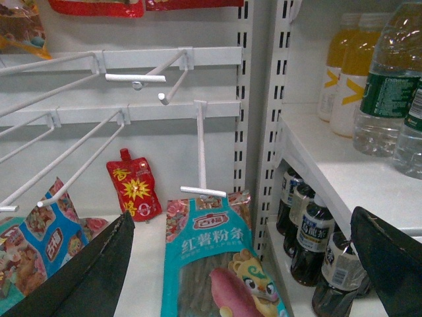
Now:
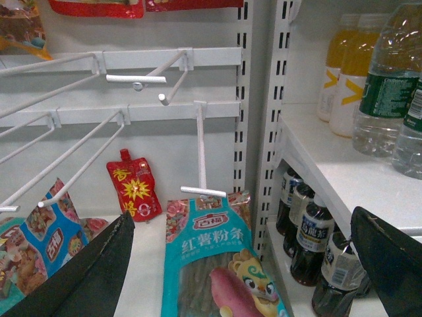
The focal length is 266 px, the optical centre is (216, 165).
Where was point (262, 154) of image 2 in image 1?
[263, 153]
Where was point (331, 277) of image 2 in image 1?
[332, 277]
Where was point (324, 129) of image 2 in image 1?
[324, 129]
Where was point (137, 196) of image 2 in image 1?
[137, 196]
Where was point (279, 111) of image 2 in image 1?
[279, 110]
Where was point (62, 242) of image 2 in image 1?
[61, 241]
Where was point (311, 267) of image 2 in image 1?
[311, 267]
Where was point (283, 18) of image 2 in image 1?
[283, 17]
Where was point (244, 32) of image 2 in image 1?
[245, 31]
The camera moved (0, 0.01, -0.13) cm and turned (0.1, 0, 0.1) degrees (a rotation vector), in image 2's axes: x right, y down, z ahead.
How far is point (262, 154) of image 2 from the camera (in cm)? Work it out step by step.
In image 1: (263, 153)
Lens distortion: small
Without the rotation = (263, 153) rotated by (-0.1, 0, -0.1) degrees = (263, 153)
Shift in x = 263 - 262 = 1 px, too small to triangulate
Depth ≈ 60.8 cm
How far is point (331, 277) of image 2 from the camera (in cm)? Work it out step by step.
In image 1: (332, 277)
Lens distortion: small
Without the rotation = (332, 277) rotated by (-0.1, 0, -0.1) degrees = (332, 277)
Shift in x = 332 - 331 = 1 px, too small to triangulate
Depth ≈ 41.3 cm
